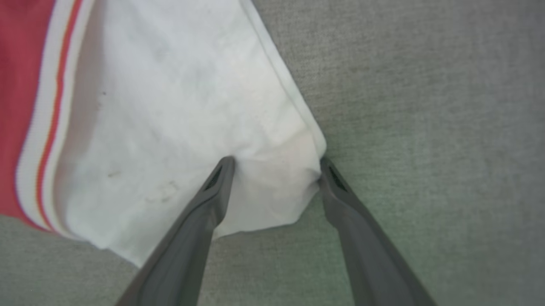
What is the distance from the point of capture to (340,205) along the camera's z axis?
0.258 ft

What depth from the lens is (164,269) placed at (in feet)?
0.187
